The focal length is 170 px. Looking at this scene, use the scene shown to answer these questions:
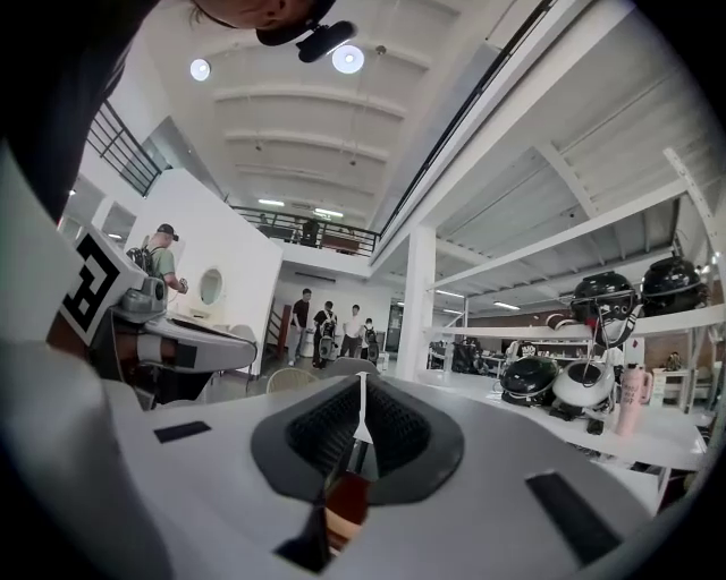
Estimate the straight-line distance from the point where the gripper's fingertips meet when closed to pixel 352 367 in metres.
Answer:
1.222

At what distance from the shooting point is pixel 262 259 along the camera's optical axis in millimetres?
2408

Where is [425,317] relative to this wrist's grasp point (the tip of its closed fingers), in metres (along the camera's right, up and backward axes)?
(0.631, -0.228, -1.545)

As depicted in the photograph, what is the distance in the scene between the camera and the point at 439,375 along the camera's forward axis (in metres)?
1.370

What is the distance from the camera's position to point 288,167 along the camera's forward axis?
4.853 meters

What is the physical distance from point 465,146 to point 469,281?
1.176 metres

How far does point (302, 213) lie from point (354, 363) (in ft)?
22.670

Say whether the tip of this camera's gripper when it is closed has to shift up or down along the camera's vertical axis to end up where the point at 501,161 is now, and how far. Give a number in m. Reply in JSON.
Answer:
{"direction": "up", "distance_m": 1.000}

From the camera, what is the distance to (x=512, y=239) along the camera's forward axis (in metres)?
2.037

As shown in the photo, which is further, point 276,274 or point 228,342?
point 276,274

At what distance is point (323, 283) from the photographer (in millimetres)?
4575

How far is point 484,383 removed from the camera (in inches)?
42.59

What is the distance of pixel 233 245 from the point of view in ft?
7.445

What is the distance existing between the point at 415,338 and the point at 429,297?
0.441 metres

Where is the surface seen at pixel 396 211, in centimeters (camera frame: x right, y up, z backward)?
(71.6, 173.0, -353.0)

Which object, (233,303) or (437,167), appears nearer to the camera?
(437,167)

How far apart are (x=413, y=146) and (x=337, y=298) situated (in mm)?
4097

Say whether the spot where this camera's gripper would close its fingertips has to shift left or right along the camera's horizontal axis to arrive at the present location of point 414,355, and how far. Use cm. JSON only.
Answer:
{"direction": "right", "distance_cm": 50.3}

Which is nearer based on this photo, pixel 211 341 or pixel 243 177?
pixel 211 341

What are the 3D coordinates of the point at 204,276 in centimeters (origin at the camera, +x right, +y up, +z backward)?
(-244.7, 19.9, -207.2)

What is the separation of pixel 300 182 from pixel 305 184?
0.745 feet

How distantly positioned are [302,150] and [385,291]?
5.040 meters

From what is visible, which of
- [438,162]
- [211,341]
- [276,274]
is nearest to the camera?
[211,341]

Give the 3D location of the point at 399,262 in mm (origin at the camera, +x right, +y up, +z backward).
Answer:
(671, 515, -3125)

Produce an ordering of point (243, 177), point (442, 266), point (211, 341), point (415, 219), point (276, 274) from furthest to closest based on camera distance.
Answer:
point (243, 177) → point (442, 266) → point (276, 274) → point (415, 219) → point (211, 341)

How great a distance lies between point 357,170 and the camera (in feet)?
15.846

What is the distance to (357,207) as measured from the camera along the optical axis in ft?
21.743
